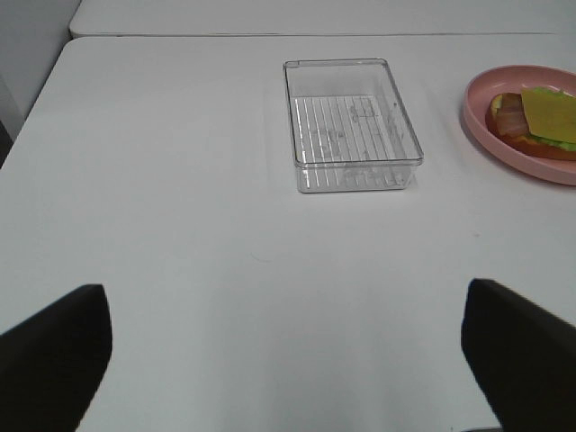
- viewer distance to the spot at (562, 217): 46.6 centimeters
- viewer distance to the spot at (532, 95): 55.5 centimeters
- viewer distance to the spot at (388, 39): 69.8 centimeters
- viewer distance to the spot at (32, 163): 50.0 centimeters
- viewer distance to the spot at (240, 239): 43.8 centimeters
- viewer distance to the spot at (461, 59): 66.3 centimeters
